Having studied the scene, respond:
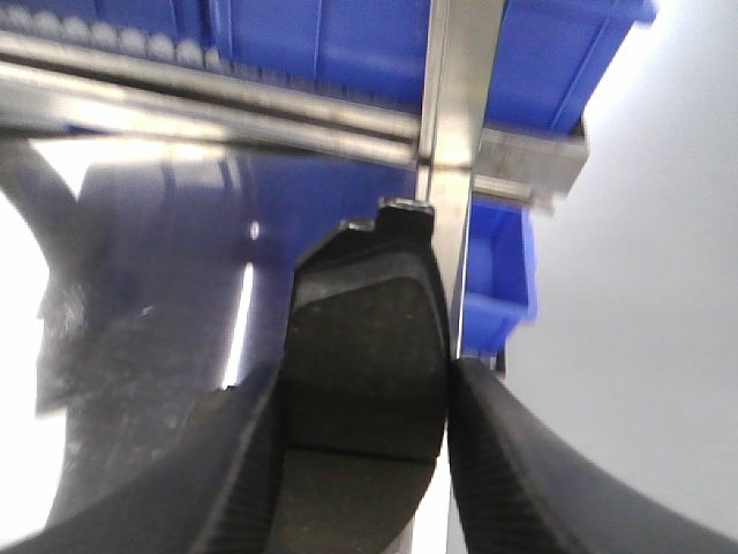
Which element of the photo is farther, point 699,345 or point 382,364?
point 699,345

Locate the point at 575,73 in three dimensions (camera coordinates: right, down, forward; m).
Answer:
(0.226, -0.203, 0.624)

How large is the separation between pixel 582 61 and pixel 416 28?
18.1cm

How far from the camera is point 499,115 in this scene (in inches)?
26.60

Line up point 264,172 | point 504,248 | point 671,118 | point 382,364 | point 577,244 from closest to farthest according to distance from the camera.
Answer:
1. point 382,364
2. point 264,172
3. point 504,248
4. point 577,244
5. point 671,118

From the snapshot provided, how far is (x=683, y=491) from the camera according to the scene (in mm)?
1207

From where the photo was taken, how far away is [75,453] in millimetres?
413

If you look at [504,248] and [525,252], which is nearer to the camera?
[525,252]

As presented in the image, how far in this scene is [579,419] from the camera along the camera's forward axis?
1.30 meters

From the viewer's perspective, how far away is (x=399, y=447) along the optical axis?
0.393 feet

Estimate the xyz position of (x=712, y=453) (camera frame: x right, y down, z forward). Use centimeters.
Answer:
(75.2, 42.3, 125.6)

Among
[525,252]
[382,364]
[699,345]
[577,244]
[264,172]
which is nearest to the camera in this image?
[382,364]

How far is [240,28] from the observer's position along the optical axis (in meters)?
0.65

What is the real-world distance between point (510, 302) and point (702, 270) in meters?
0.78

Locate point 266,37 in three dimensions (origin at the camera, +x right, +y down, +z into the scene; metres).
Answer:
(-0.114, -0.252, 0.648)

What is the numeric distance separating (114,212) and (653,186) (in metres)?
1.67

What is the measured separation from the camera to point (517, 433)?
0.280 feet

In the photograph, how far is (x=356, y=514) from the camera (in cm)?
12.4

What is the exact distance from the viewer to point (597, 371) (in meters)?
1.38

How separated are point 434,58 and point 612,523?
0.52 m

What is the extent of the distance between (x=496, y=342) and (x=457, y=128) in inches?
25.35

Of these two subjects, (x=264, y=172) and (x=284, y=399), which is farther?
(x=264, y=172)

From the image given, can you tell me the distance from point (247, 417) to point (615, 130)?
2.11 m
